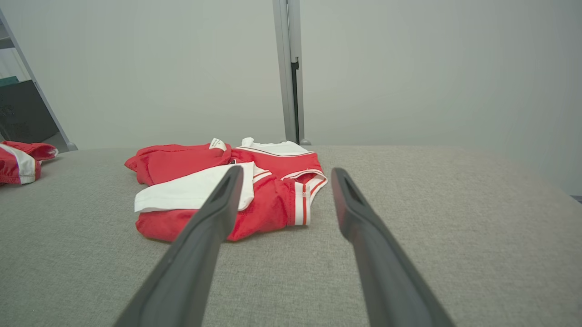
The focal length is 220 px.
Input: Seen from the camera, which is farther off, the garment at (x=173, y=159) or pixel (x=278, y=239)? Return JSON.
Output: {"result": "garment at (x=173, y=159)"}
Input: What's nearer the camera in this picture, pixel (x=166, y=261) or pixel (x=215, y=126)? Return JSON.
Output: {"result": "pixel (x=166, y=261)"}
